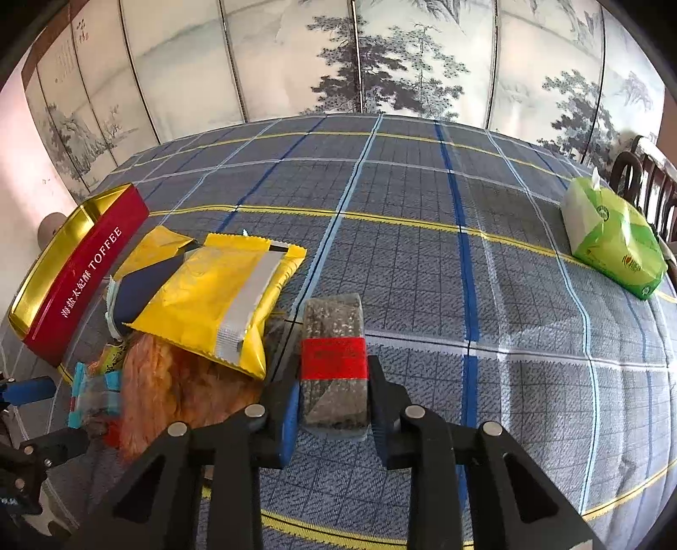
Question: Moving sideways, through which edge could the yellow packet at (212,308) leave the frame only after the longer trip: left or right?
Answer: right

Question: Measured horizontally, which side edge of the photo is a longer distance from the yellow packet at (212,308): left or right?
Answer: right

